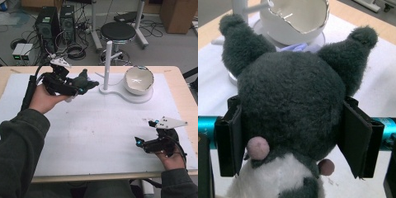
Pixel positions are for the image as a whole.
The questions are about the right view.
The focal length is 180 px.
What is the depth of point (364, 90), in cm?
35.1
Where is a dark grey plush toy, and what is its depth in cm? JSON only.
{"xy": [292, 90], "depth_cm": 7.4}
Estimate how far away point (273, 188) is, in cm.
6.1
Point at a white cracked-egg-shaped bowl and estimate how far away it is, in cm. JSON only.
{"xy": [298, 16], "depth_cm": 38.8}
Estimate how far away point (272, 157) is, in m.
0.069
